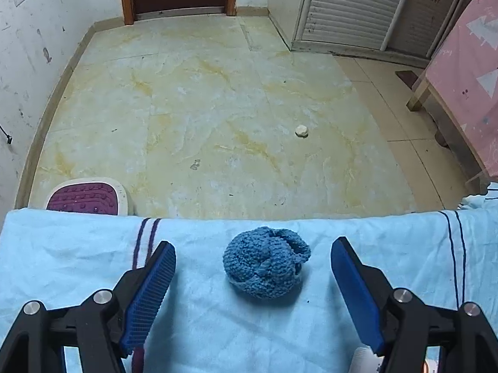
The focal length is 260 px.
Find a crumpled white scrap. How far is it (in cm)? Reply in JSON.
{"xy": [302, 131], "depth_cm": 122.9}
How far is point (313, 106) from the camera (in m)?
1.343
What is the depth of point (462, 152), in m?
1.185
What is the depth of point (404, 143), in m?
1.299
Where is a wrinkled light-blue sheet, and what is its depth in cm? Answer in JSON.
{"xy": [86, 271], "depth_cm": 11.6}
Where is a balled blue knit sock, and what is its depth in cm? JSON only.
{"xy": [266, 262], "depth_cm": 11.3}
